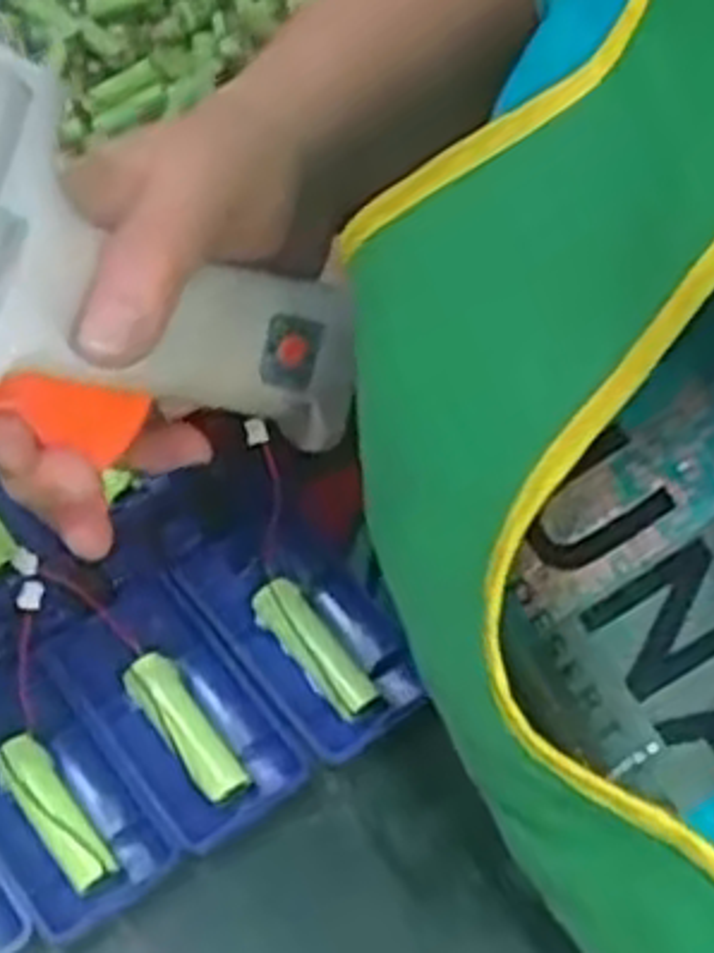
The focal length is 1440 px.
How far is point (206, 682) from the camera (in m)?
0.435
